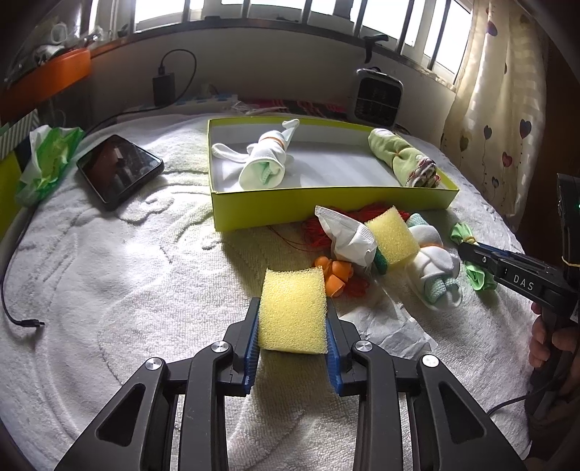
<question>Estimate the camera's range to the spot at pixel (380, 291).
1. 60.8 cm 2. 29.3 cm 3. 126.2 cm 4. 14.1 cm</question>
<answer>4</answer>
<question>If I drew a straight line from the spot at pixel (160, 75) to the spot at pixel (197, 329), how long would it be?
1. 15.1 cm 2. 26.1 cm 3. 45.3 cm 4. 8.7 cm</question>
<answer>3</answer>
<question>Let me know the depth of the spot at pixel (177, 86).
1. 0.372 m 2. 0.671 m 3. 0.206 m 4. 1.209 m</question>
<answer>1</answer>
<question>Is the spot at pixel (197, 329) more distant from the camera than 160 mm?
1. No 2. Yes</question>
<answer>1</answer>
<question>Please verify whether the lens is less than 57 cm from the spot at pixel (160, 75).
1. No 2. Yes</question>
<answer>2</answer>
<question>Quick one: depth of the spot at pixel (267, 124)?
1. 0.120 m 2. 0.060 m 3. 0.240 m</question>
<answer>3</answer>
